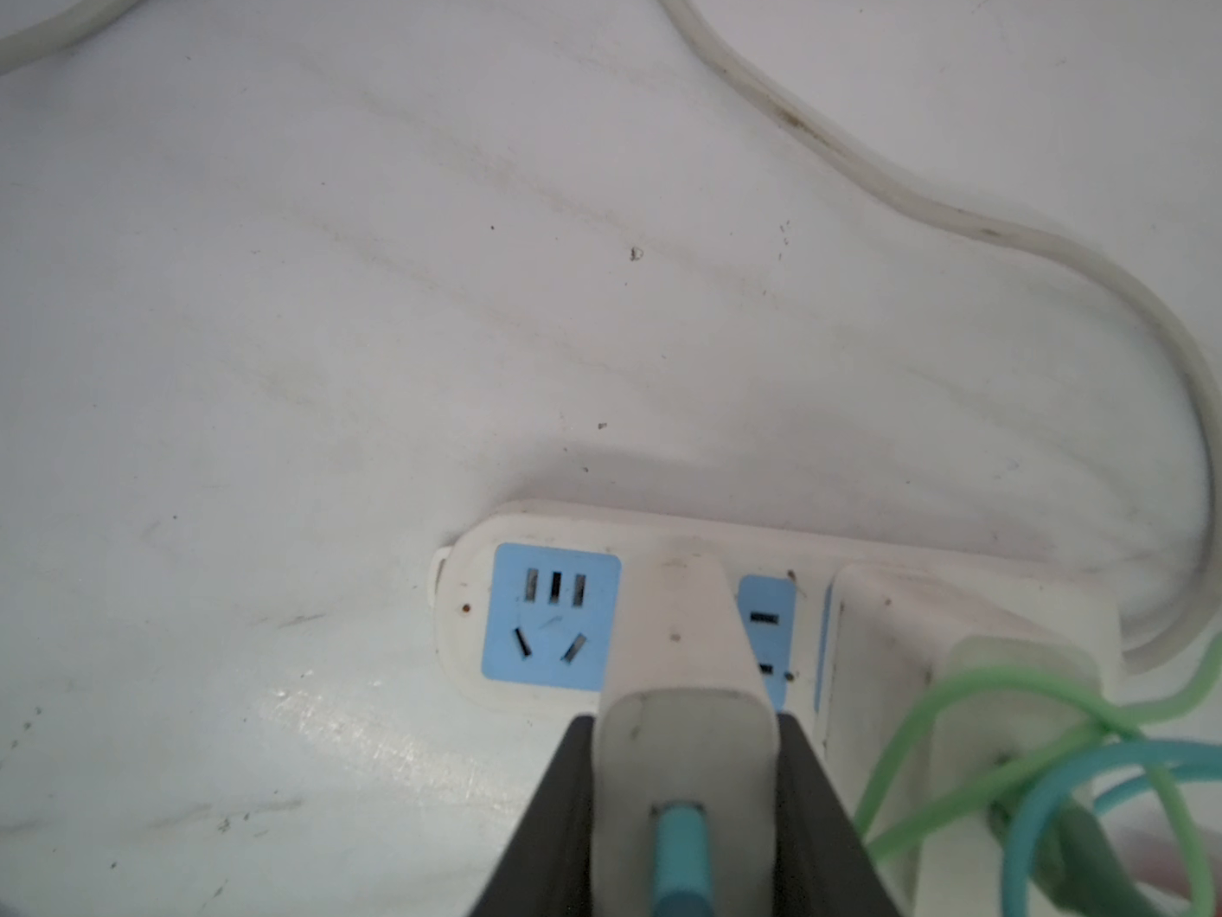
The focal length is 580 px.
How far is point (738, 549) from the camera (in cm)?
15.9
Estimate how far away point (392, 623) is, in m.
0.177
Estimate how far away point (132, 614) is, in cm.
17.2
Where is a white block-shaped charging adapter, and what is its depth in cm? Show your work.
Pixel: (687, 719)
Edges: (593, 754), (775, 757)
Span in the image = sqrt((775 - 593)^2 + (757 - 754)^2) = 182 px
Actual span ≈ 2.4 cm
Distance from the camera = focal length * actual span / span in the image = 580 * 2.4 / 182 = 7.6 cm
